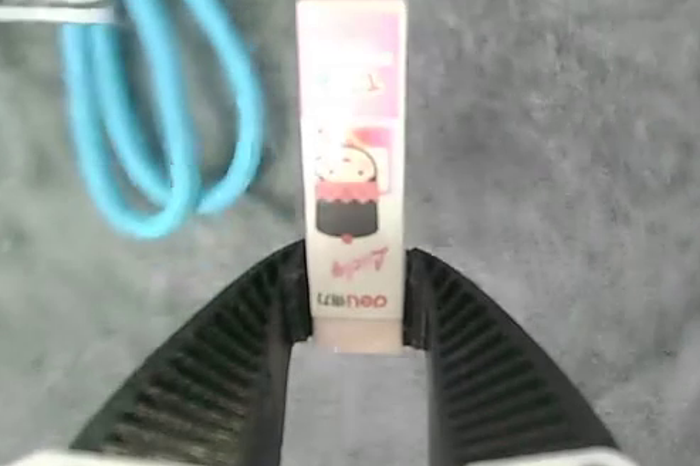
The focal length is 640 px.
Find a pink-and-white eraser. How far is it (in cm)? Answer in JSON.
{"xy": [354, 151], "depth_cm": 11.1}
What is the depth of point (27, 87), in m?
0.157
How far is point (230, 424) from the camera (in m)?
0.086
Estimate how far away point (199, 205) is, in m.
0.163
